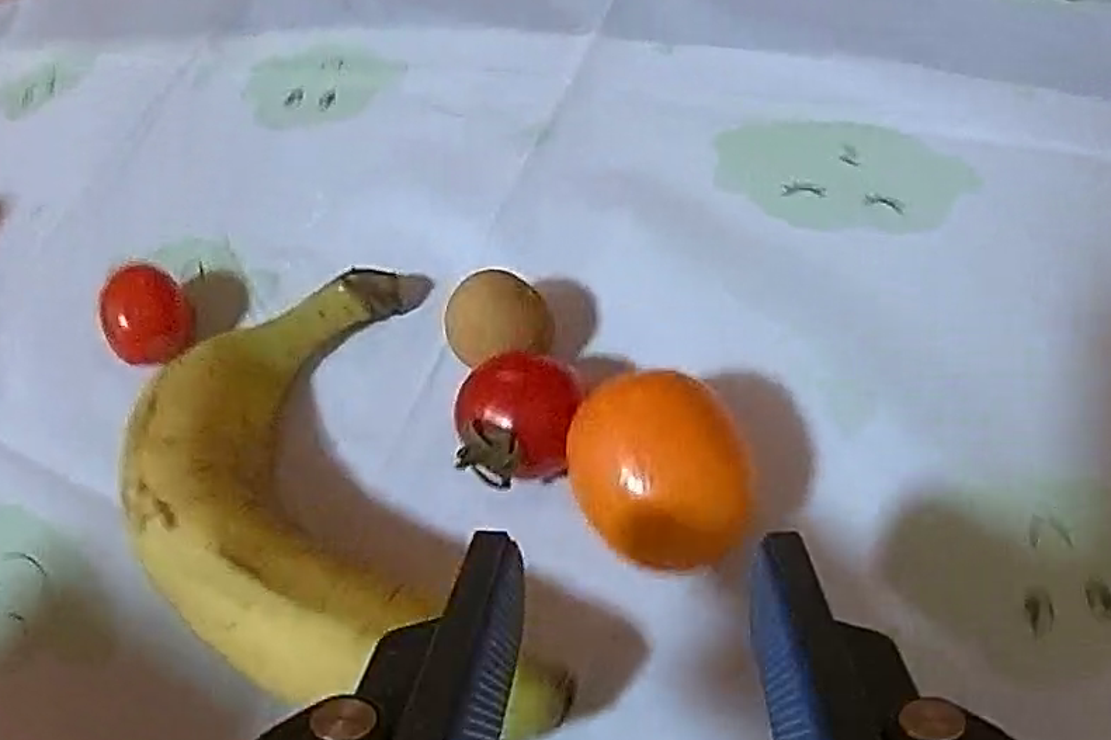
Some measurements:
The small orange fruit at (656, 451) width? No need to be exact. Approximately 0.03 meters.
Which one's nearer, the red tomato at (516, 400) or the yellow banana? The yellow banana.
